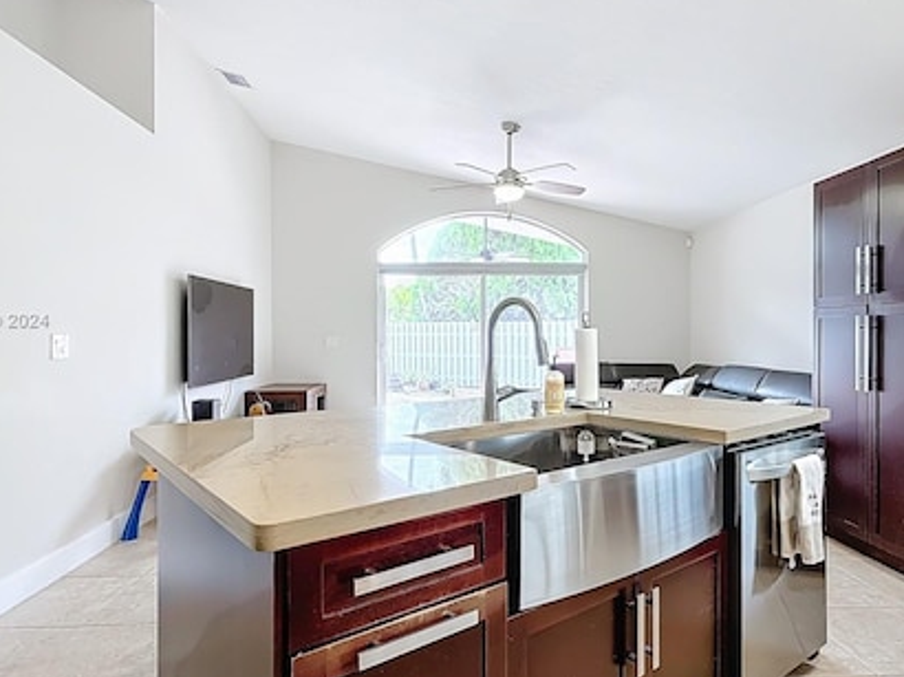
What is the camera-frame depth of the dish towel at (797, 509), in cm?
195.2
